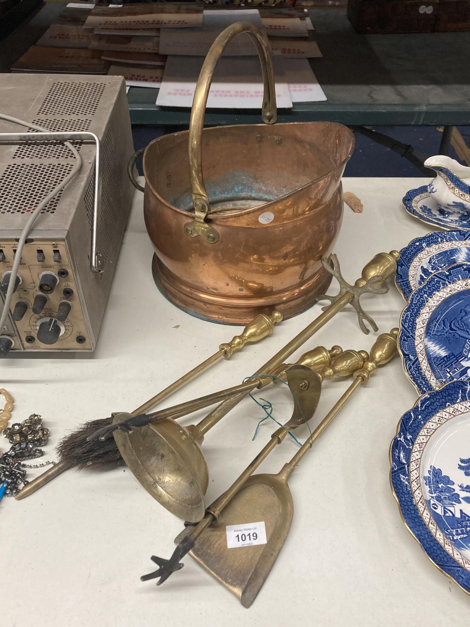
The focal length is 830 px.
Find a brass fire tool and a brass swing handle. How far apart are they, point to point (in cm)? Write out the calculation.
Brass fire tool: at (189, 439), depth: about 99.9 cm
Brass swing handle: at (201, 110), depth: about 109.3 cm
Gap in the image plane: about 41.8 cm
Depth gap = 109.3 - 99.9 = 9.4 cm
Total distance = sqrt(gap in the image plane^2 + depth gap^2) = sqrt(41.8^2 + 9.4^2) = 42.8 cm
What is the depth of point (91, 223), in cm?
119.2
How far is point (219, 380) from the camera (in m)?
1.213
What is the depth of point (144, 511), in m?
1.059
